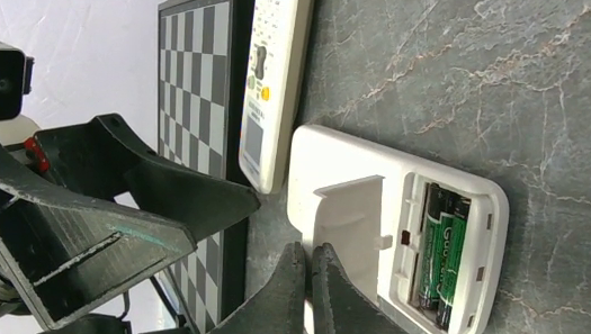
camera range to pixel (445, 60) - 0.172 m
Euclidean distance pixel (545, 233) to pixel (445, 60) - 0.070 m
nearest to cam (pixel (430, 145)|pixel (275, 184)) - pixel (430, 145)
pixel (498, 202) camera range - 0.139 m
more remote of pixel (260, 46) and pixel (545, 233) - pixel (260, 46)
